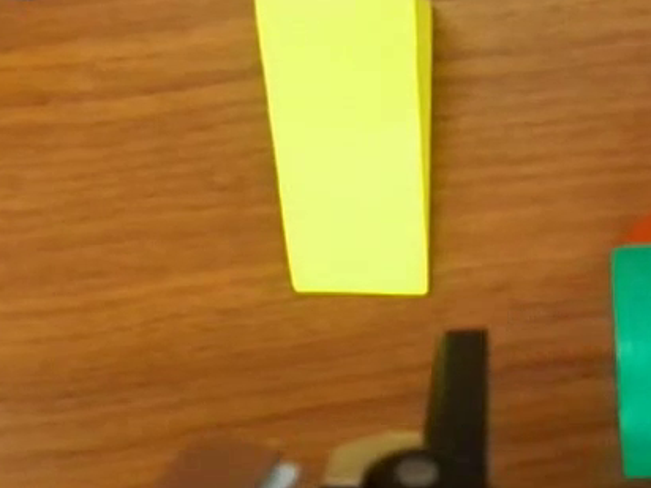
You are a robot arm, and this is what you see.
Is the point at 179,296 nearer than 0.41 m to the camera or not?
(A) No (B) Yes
(B) Yes
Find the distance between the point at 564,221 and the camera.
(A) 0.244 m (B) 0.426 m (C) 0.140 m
(A) 0.244 m
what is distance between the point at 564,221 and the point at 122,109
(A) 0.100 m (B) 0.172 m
(A) 0.100 m
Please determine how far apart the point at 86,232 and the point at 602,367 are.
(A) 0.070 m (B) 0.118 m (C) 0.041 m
(B) 0.118 m
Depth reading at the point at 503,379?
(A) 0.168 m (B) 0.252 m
(B) 0.252 m
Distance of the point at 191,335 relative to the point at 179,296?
0.009 m.
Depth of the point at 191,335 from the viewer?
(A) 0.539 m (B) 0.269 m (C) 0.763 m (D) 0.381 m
(B) 0.269 m
